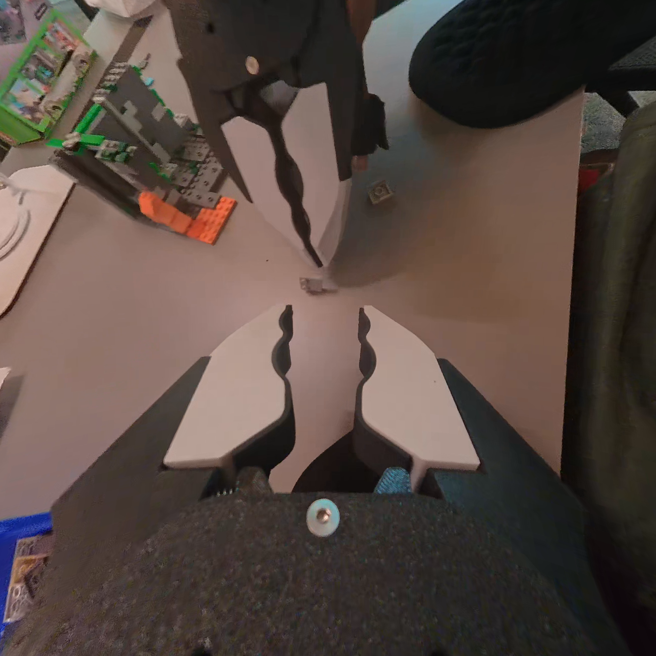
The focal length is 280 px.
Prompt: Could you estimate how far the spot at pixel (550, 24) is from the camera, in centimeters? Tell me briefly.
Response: About 19.2 cm from the camera.

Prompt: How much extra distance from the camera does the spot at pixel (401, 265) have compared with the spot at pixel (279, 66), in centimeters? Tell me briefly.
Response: by 6.9 cm

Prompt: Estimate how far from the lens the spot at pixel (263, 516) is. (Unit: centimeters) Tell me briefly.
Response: I'd estimate 4.9 cm.

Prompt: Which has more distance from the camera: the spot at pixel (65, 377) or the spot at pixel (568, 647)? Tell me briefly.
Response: the spot at pixel (65, 377)

